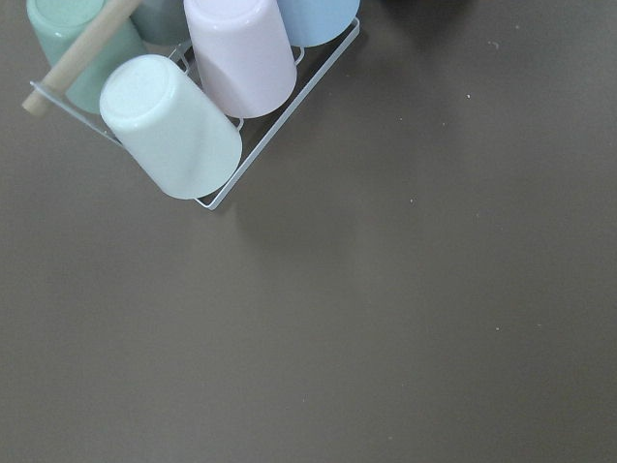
Depth of pixel (208, 169) from the viewer? I need it in cm. Number only. 32.1
Between pixel (258, 148) and pixel (203, 210), how far is it? I need it in cm. Number only. 7.8
Along the viewing direction, how far away is pixel (355, 38)? I need it in cm. Number only. 43.3
